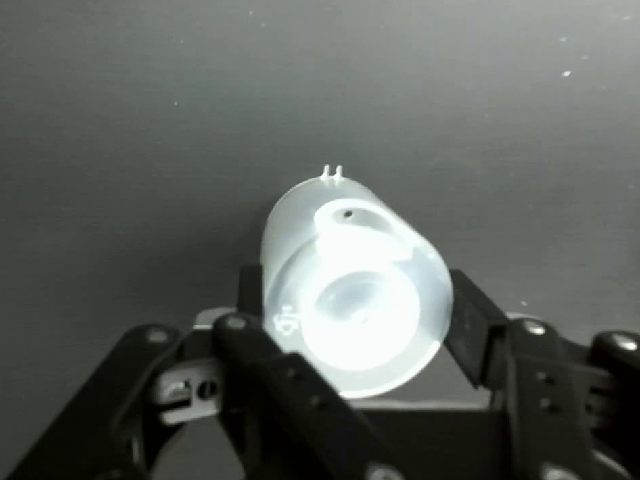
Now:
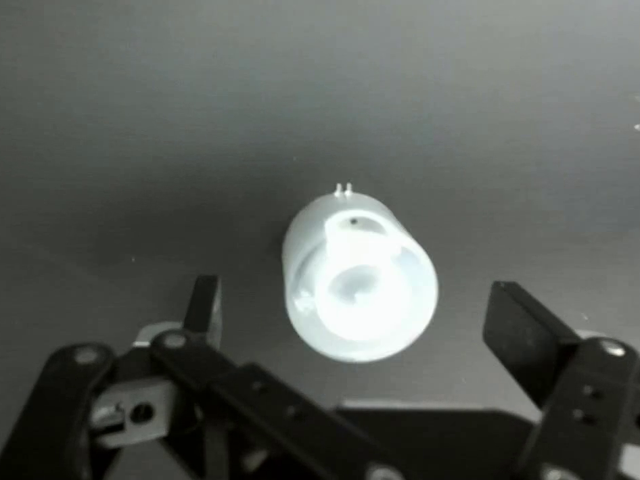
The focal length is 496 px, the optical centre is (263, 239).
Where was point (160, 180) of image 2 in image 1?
[27, 134]
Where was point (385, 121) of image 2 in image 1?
[285, 69]
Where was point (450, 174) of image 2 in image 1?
[362, 134]
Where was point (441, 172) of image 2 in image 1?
[352, 131]
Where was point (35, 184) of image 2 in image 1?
out of view
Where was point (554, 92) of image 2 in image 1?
[476, 39]
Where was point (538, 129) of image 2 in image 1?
[460, 82]
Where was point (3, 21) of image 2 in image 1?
out of view
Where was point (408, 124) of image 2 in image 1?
[310, 73]
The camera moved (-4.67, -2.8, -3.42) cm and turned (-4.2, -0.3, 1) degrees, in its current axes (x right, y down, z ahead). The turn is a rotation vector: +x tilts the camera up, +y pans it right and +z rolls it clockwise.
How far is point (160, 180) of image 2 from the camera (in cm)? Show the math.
Same point in image 1: (27, 134)
Lens distortion: small
Corrected for the turn = (27, 134) rotated by (4.2, 0.3, -1) degrees = (24, 100)
Disparity in x = 24 − 160 = -136 px
Pixels from centre = 24 − 263 = -239 px
Depth = (focal length × move right − pixels from centre × move ahead) ÷ disparity = (496 × (-4.67) − (-239) × (-3.42)) ÷ (-136) = (-2316.32 − 817.38) ÷ (-136) = -3133.7 ÷ (-136) = 23.0 cm
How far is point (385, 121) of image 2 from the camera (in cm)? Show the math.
Same point in image 1: (285, 69)
Lens distortion: small
Corrected for the turn = (285, 69) rotated by (4.2, 0.3, -1) degrees = (285, 27)
Disparity in x = 285 − 385 = -100 px
Pixels from centre = 285 − 263 = 22 px
Depth = (focal length × move right − pixels from centre × move ahead) ÷ disparity = (496 × (-4.67) − 22 × (-3.42)) ÷ (-100) = (-2316.32 − (-75.24)) ÷ (-100) = -2241.08 ÷ (-100) = 22.4 cm
